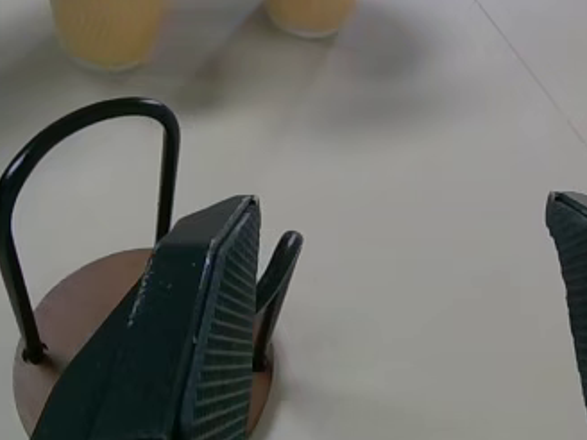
From the camera, the point at (419, 165) is more distant than the point at (215, 356) by 0.322 m.
As the crow flies, the point at (224, 340) to the point at (369, 129) is 0.336 m.
Looking through the camera, the point at (224, 340) is about 0.077 m away.
Between the point at (88, 381) and the point at (369, 129), the one that lies farther from the camera is the point at (369, 129).
Relative to the point at (242, 161), the point at (569, 126) is further back by 0.056 m.
Going straight from the point at (569, 126) to the point at (242, 161) covers 0.210 m.
